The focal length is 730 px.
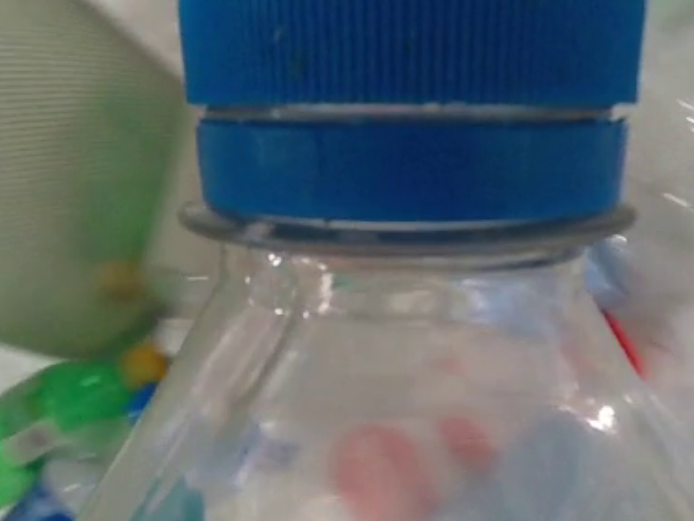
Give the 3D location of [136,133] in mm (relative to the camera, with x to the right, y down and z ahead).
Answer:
(-116, -71, 418)

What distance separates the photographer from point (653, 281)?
0.30 metres

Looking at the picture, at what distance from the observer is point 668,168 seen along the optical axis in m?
0.31

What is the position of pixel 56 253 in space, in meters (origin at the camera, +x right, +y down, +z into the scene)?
(-0.151, -0.003, 0.392)

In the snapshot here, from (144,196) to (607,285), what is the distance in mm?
265

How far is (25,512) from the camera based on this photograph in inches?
15.22

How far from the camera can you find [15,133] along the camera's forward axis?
359 mm

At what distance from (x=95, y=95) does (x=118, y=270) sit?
0.314 feet

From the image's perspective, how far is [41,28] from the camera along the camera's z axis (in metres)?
0.37

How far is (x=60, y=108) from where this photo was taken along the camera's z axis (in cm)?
37.8

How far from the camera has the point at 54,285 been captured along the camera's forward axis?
0.40 meters

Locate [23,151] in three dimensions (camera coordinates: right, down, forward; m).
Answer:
(-0.155, -0.052, 0.363)

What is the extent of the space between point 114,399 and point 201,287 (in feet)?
0.29

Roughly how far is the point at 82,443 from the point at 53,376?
45mm

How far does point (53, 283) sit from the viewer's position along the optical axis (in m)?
0.40

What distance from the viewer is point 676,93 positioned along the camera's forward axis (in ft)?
1.06
